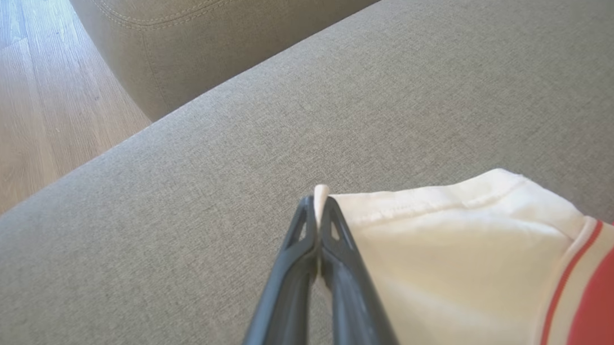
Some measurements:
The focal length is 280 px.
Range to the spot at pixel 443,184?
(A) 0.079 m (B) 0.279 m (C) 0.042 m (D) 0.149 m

(D) 0.149 m

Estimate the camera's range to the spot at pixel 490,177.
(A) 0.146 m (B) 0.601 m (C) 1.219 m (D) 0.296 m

(A) 0.146 m

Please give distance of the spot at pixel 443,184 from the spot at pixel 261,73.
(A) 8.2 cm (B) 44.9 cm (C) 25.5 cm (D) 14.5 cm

(D) 14.5 cm

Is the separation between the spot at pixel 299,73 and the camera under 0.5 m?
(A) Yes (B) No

(A) Yes

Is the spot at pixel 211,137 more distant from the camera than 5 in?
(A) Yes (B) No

(A) Yes

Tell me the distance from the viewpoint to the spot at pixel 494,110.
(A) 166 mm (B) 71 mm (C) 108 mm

(A) 166 mm

